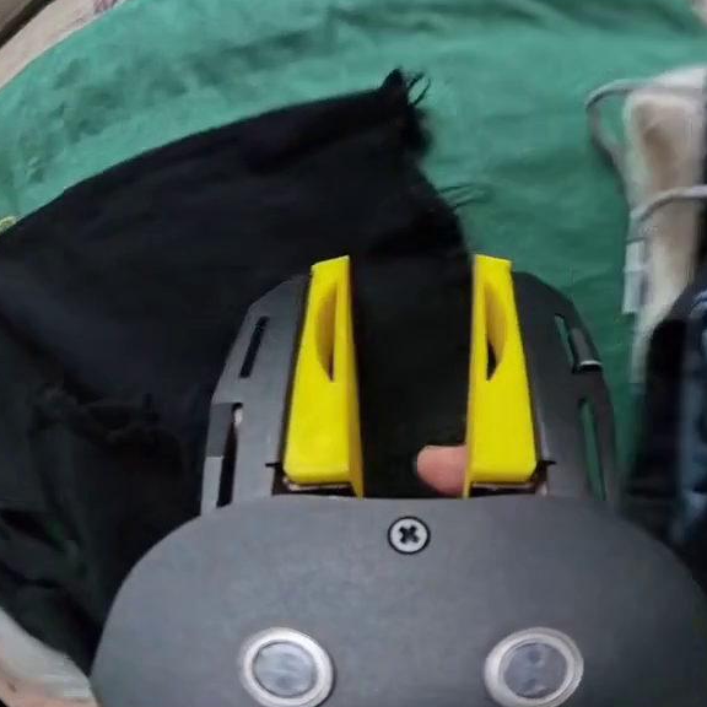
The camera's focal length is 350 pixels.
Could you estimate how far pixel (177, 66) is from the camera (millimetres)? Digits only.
247
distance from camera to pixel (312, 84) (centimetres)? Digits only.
23
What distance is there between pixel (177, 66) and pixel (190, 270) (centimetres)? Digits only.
22
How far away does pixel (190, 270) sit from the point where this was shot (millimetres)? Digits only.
237
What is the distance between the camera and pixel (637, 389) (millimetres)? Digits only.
188
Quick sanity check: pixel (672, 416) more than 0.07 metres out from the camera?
yes
